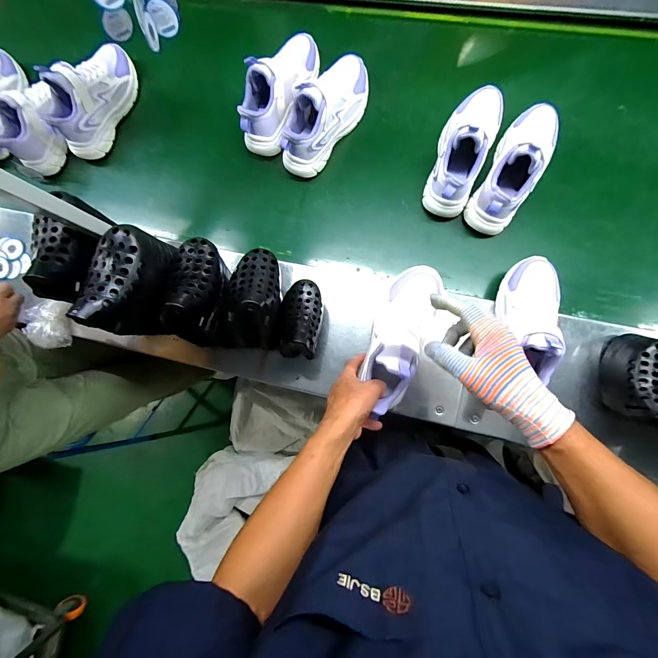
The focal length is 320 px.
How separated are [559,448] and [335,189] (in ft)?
1.869

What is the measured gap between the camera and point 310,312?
525 millimetres

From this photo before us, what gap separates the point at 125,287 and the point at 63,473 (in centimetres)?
151.3

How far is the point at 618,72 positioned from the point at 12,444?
1.374m

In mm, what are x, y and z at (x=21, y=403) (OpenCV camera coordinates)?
(-621, 151, 649)

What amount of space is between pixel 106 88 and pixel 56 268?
468 millimetres

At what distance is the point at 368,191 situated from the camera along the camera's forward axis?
646 mm

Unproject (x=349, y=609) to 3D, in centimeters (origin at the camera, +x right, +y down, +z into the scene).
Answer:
(1.3, 17.6, 20.2)

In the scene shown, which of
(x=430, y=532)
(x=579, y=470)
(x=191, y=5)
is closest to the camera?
(x=430, y=532)

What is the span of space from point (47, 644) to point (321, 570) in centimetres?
187.0

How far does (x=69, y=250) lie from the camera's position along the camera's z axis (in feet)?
1.501

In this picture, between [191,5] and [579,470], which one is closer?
[579,470]

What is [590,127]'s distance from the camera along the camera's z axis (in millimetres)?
613

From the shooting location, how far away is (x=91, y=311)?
0.400 metres

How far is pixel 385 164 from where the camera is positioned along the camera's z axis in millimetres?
642

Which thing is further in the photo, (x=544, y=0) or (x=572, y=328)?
(x=544, y=0)

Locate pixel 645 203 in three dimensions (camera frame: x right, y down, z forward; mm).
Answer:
(584, -232, 594)

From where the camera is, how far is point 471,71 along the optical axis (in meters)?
0.634

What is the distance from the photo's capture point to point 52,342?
2.100ft

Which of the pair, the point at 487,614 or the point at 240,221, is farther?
the point at 240,221

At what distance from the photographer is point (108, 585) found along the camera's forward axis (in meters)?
1.493

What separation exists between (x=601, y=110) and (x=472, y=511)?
762mm

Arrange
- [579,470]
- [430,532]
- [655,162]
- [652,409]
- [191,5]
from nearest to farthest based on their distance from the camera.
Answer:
1. [430,532]
2. [579,470]
3. [652,409]
4. [655,162]
5. [191,5]
